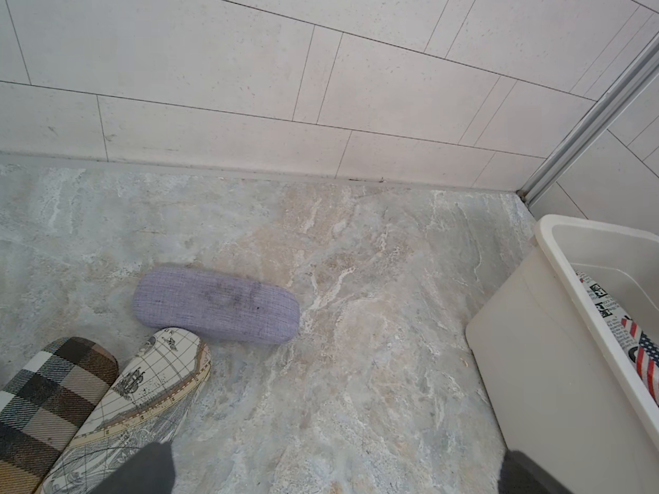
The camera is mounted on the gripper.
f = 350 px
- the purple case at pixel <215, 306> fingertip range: 27cm
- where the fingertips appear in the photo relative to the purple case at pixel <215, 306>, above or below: below
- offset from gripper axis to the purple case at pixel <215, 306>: left 12cm, down 11cm
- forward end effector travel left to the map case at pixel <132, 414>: 12cm
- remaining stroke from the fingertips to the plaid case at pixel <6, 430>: 10cm
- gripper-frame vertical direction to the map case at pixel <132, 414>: down
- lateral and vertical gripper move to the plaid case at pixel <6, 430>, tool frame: left 22cm, down 12cm
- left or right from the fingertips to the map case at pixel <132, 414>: left
